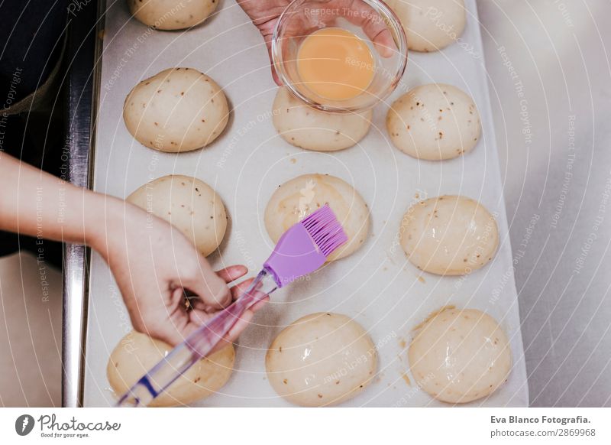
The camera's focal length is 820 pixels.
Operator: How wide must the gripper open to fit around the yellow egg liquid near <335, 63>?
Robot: Approx. 5.9 centimetres
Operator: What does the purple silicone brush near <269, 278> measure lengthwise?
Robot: Approx. 20.5 centimetres
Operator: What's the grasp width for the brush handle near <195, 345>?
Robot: Approx. 1.8 centimetres
